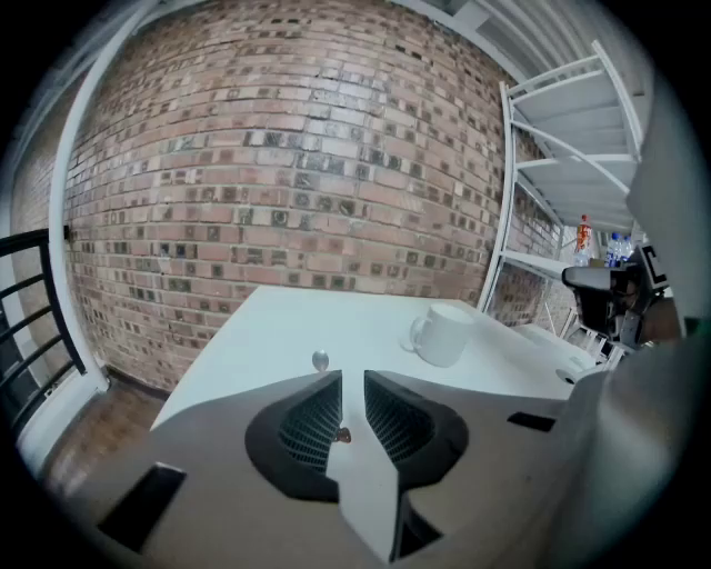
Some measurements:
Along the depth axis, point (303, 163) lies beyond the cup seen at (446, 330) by 18.7cm.
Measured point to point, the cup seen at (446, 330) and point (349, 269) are 36.9cm apart.
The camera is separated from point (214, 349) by 20.6cm.
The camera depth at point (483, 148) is 51.4cm.
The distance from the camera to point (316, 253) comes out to 51.0cm.
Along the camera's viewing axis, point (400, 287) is 61.0cm out.
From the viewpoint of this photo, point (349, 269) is 54.8cm away.
